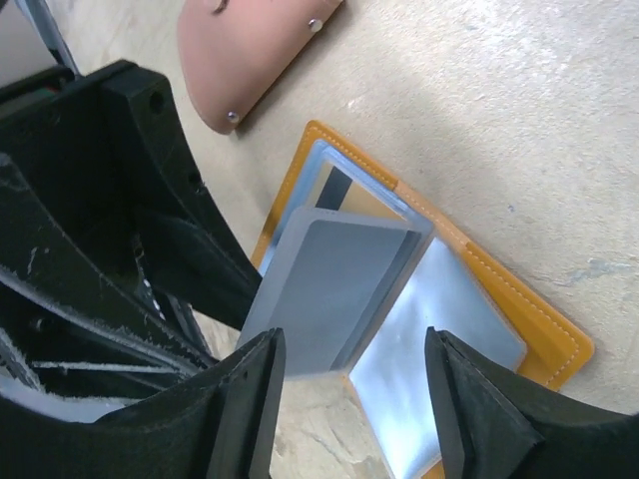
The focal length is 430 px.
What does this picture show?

A black gripper is reaching toward an open wallet-like item with a mustard-orange stitched edge and a raised grey flap.

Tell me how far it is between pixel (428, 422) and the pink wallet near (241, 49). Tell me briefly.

About 201 mm, straight-line.

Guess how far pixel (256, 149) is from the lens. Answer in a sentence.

The depth is 257 mm.

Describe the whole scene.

Seen from above, black gripper parts reach in from the left and bottom over a pale, speckled surface. Between them is an open, wallet-like item with mustard-orange stitched edges, pale blue inner panels and a raised grey flap. A pinkish item with small metal studs lies near the top left.

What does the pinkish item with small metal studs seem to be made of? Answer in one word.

Leather

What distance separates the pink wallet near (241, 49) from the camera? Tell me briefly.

Roughly 226 mm.

